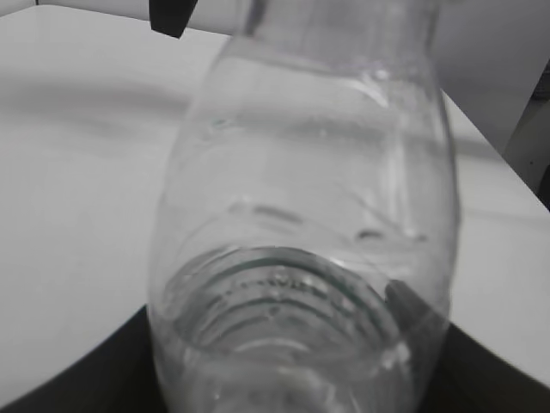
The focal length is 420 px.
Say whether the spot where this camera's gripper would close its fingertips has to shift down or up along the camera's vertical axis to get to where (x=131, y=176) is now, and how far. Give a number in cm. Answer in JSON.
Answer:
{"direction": "up", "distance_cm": 4.6}

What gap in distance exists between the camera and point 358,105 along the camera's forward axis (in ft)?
1.467

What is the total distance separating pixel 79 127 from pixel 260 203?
0.533 feet

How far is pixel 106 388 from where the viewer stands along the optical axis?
7.3 centimetres

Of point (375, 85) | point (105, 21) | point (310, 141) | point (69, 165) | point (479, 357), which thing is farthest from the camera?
point (105, 21)

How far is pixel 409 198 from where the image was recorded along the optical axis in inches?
12.24

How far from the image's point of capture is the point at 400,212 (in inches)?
11.58

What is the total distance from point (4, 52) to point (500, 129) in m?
0.685

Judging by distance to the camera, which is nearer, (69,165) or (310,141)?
(69,165)

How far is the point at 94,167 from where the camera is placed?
28.5 centimetres

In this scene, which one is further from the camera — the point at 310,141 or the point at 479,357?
the point at 310,141

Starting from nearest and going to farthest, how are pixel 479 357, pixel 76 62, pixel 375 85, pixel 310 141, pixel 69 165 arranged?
1. pixel 479 357
2. pixel 69 165
3. pixel 310 141
4. pixel 76 62
5. pixel 375 85

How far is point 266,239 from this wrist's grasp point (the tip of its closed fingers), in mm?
121

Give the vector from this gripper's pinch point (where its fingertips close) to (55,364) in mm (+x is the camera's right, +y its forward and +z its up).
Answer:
(-88, 46, -32)

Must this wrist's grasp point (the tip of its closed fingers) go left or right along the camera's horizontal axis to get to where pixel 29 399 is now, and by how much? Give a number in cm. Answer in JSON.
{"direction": "left", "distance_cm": 4.3}

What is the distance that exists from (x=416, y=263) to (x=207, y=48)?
418 millimetres

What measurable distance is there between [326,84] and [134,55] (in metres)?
0.222

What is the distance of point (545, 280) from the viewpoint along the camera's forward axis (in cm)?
25.6

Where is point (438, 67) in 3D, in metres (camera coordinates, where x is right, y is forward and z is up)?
(0.245, 0.636, 0.186)

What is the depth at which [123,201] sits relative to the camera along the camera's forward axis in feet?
0.851

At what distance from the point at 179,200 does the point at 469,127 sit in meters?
0.332

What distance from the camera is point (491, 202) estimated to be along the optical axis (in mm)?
326

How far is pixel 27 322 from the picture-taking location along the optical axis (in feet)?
0.589

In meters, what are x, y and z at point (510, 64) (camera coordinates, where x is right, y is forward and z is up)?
(0.344, 0.623, 0.187)

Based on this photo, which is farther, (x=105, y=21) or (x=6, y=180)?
(x=105, y=21)

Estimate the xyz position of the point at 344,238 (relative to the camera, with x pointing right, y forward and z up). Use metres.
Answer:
(0.042, 0.258, -0.028)

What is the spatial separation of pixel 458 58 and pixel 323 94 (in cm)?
29.1
